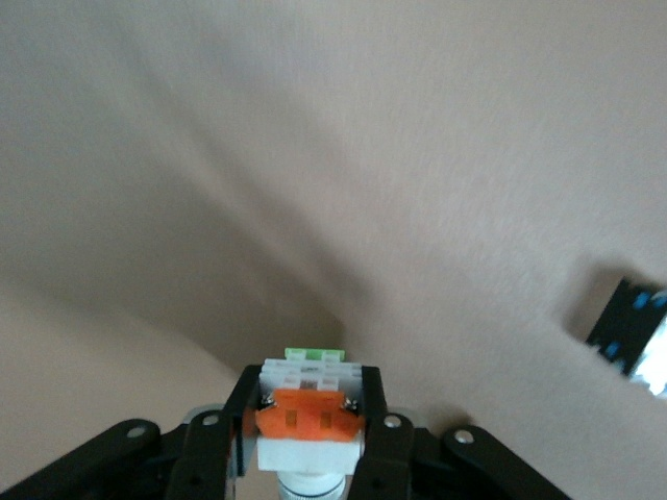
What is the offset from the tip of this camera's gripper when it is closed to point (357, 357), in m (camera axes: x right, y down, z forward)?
(0.019, -0.018, 0.010)

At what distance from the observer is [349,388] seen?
0.456ft

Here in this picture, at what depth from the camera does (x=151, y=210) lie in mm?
158

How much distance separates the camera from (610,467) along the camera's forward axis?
7.40 inches

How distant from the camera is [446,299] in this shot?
16.6cm

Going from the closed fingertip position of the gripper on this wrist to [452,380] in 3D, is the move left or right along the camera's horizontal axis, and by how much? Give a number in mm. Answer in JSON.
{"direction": "right", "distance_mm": 61}

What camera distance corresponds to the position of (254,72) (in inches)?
5.68

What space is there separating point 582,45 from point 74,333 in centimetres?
22.9

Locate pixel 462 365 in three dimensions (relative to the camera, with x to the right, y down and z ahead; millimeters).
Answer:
(54, 48, 174)

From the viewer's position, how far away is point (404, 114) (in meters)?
0.147

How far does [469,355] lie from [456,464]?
7.5 centimetres

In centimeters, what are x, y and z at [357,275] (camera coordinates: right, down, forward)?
(0.9, 0.9, 16.4)

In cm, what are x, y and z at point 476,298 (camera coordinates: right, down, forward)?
(5.8, 1.8, 16.6)

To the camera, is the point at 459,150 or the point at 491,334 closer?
the point at 459,150

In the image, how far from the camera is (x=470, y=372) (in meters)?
0.175

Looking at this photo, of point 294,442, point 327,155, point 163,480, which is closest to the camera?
point 163,480

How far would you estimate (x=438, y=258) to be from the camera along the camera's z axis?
16.2cm

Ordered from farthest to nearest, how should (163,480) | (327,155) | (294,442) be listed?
(327,155)
(294,442)
(163,480)

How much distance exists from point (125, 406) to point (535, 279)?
18.7 cm

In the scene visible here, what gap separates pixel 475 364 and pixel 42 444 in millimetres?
203

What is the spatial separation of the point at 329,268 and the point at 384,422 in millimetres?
65

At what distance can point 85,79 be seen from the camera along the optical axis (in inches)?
5.74

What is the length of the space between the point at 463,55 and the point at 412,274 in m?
0.083

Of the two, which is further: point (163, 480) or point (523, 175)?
point (523, 175)

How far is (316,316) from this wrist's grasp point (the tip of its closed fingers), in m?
0.037

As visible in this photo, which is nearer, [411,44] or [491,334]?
[411,44]

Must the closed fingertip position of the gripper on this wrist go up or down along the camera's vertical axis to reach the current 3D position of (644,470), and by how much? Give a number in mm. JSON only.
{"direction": "down", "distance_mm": 39}
